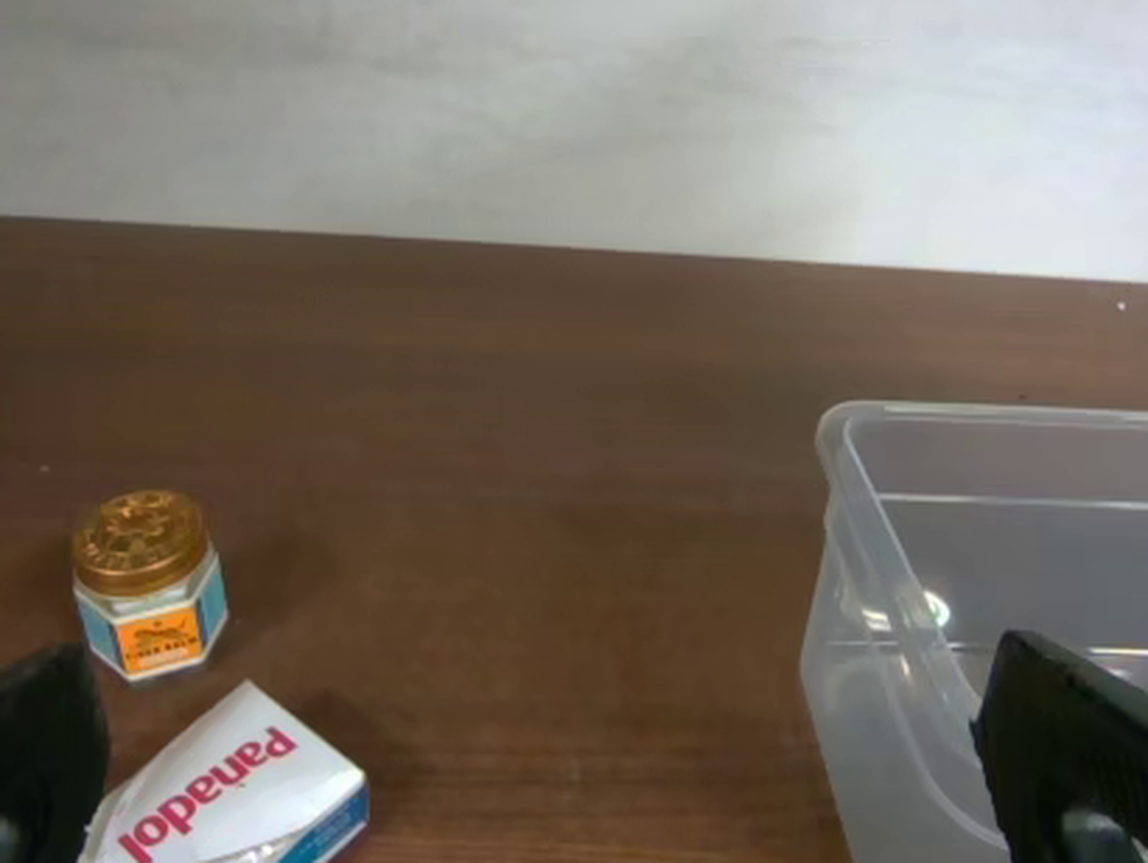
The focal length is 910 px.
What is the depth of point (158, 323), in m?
0.50
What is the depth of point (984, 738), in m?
0.10
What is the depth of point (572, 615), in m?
0.33
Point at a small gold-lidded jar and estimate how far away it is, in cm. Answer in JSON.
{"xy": [141, 547], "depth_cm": 27.5}
